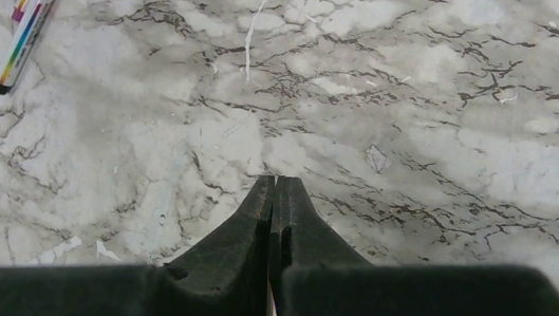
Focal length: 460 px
The spot at column 274, row 43 is further than the spot at column 503, row 91 by how much? 4.2 centimetres
How far back from the lens is the spot at column 314, row 244? 9.0 centimetres
Checking: how far is the spot at column 467, row 160 from my camera right now? 17.5 centimetres
Tell which is farther away: the spot at column 402, row 71 or the spot at column 154, row 193. The spot at column 154, row 193
